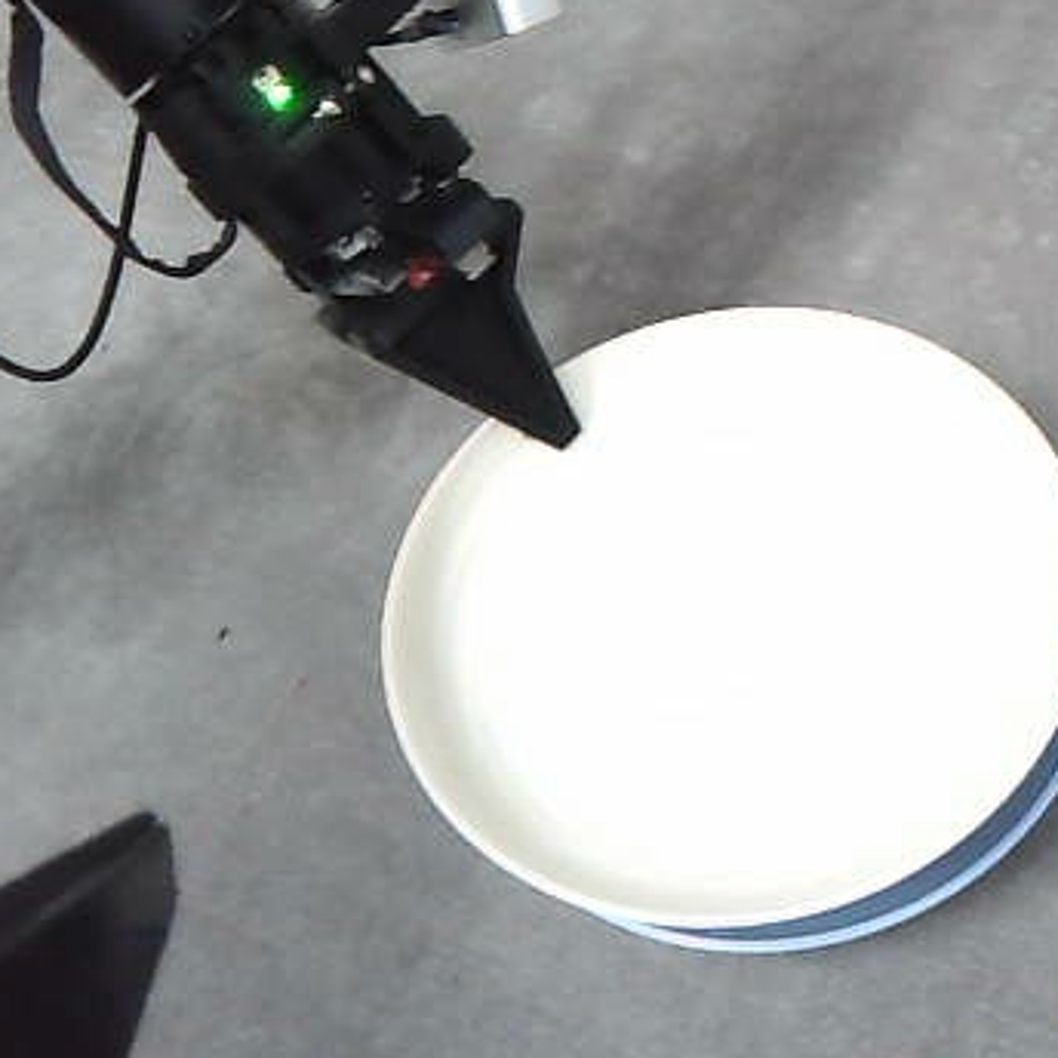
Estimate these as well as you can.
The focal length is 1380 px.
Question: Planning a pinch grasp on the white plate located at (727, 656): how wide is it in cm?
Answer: 20

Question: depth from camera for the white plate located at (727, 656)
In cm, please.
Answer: 42

